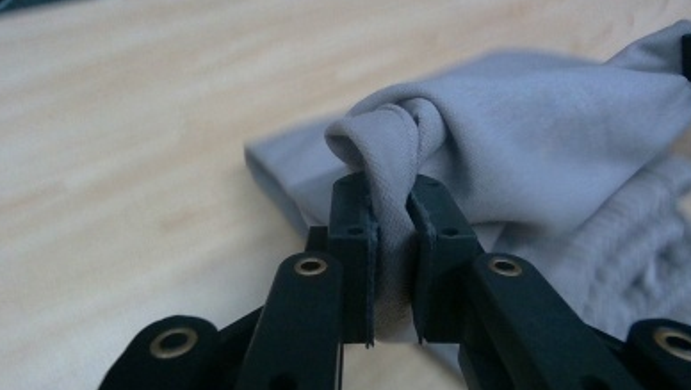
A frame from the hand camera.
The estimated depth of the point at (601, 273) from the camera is 7.0 inches.
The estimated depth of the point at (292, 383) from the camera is 2.0 inches.
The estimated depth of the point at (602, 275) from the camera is 7.0 inches.
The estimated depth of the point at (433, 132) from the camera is 4.0 inches.
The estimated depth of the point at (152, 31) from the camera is 11.7 inches.
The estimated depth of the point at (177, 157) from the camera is 8.7 inches.
